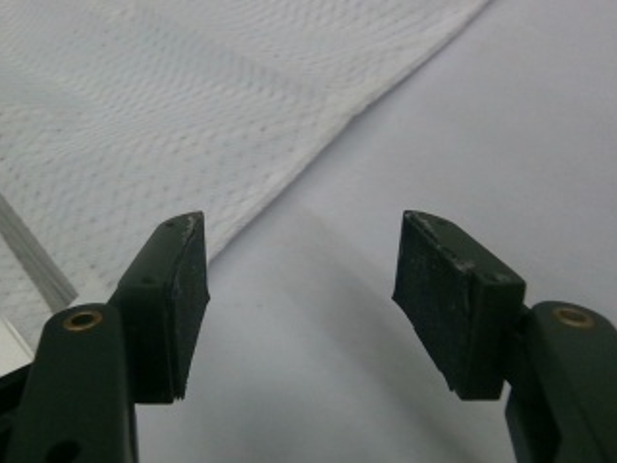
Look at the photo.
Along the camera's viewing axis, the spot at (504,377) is 74 millimeters out.
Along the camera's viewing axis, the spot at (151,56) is 216 millimeters out.
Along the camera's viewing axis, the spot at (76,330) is 62 millimeters out.
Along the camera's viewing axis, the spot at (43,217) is 176 millimeters out.
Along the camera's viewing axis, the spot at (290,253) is 151 millimeters out.
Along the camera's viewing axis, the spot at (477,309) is 71 millimeters out.
